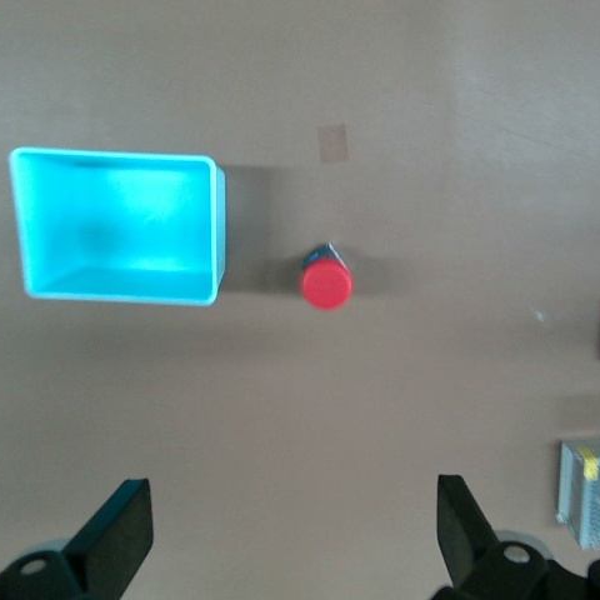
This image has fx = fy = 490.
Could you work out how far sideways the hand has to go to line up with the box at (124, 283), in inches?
Left 6.2 in
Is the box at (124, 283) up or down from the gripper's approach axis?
Up
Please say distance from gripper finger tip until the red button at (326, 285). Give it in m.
0.211 m
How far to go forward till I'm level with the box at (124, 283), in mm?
238 mm
